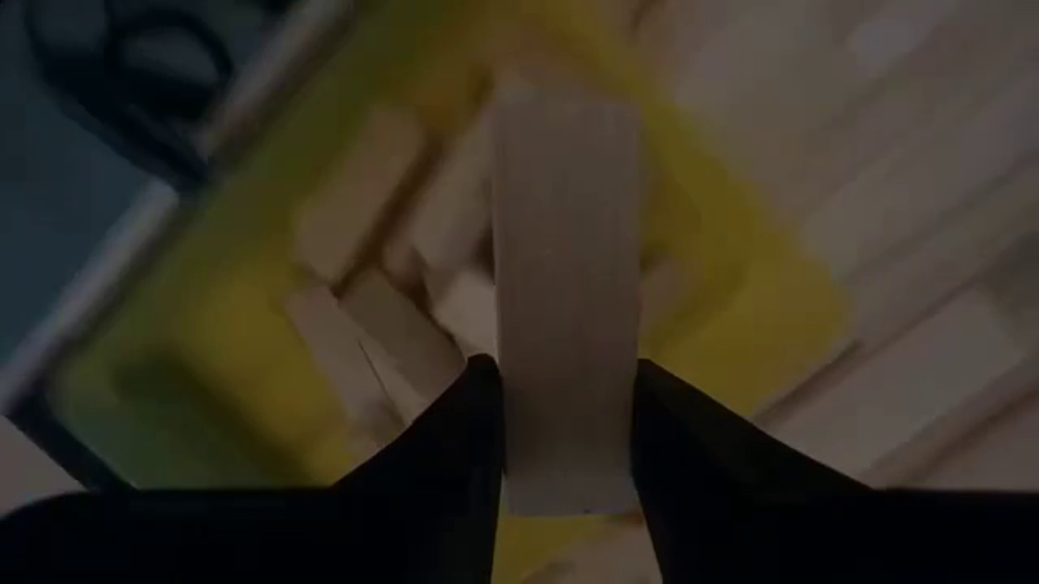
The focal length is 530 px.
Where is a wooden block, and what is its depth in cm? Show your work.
Pixel: (569, 172)
Edge pixels: (499, 298), (637, 298)
Apparent span = 637 − 499 = 138 px
Physical span ≈ 2.5 cm
Depth = focal length × physical span ÷ apparent span = 530 × 2.5 ÷ 138 = 9.6 cm
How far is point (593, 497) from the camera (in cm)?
10.2
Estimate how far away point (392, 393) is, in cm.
24.0
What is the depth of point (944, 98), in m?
0.21
